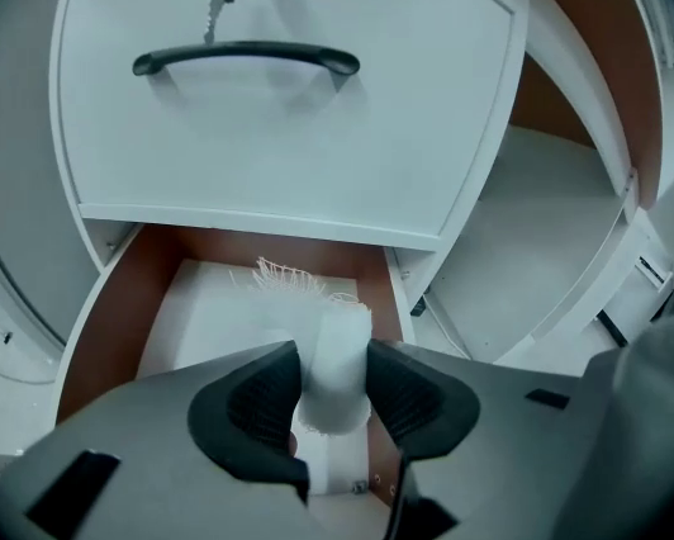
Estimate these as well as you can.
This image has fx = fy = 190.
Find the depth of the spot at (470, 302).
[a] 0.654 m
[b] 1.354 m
a
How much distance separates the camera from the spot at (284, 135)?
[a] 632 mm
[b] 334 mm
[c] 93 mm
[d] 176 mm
c
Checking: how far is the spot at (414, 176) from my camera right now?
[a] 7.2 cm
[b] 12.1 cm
b
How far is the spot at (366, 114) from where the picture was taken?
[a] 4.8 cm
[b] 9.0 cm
b
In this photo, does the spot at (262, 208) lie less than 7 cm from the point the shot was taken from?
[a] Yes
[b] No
b
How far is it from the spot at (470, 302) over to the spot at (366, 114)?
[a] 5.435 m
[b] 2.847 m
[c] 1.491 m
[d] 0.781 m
d
